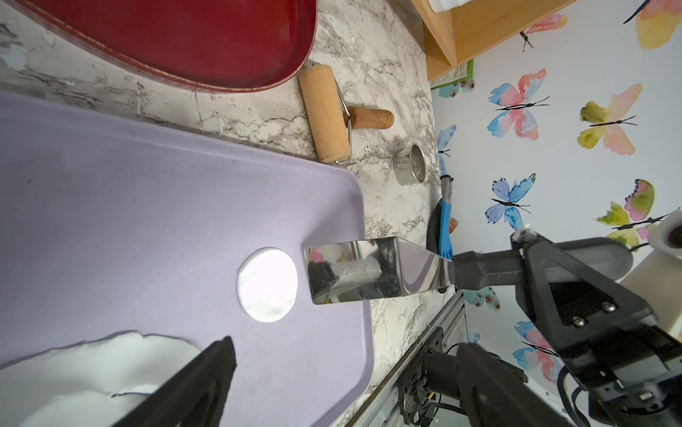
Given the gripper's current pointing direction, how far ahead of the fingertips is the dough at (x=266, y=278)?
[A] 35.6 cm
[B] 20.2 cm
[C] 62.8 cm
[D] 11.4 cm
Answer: [D] 11.4 cm
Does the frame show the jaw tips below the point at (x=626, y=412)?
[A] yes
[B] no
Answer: [B] no
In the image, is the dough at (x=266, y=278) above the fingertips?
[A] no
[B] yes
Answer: [B] yes
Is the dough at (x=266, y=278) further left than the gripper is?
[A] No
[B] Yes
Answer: [B] Yes
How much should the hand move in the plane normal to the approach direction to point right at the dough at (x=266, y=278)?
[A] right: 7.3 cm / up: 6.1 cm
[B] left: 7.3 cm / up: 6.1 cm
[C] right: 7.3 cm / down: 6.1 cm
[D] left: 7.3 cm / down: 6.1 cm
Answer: [D] left: 7.3 cm / down: 6.1 cm
